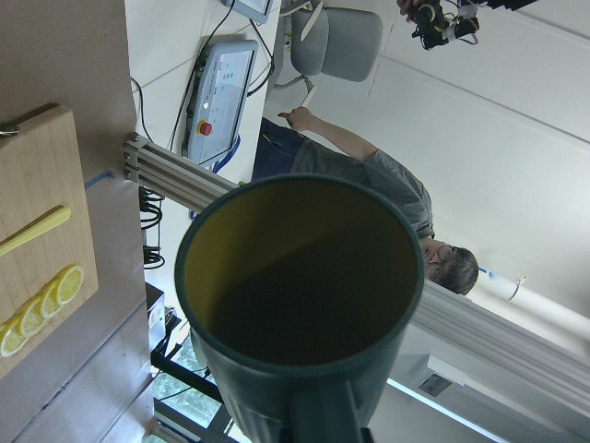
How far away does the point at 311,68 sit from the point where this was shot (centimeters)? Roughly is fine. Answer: 213 cm or so.
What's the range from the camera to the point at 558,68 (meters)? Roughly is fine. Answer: About 2.01 m from the camera.
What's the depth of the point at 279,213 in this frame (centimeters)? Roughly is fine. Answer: 16 cm from the camera.
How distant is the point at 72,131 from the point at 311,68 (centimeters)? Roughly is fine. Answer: Just about 181 cm.
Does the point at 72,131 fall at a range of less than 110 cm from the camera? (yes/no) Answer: yes
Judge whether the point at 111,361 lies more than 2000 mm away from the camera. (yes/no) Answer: no
